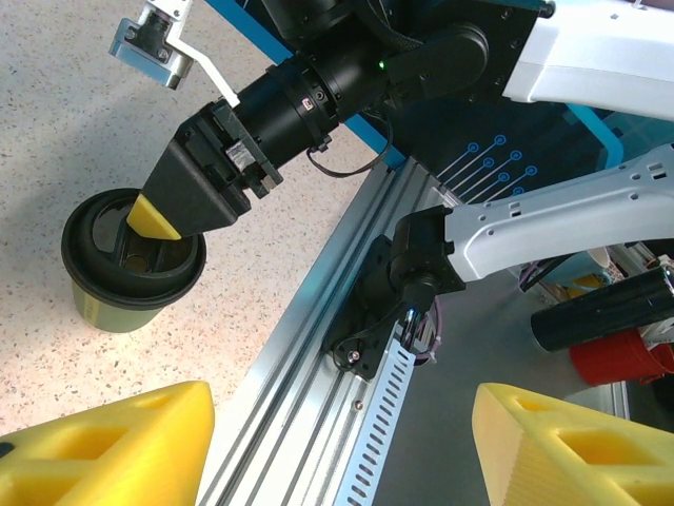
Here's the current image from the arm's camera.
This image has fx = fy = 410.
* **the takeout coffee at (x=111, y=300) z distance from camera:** 254 millimeters
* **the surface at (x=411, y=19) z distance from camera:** 231 millimeters
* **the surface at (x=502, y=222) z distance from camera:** 364 millimeters
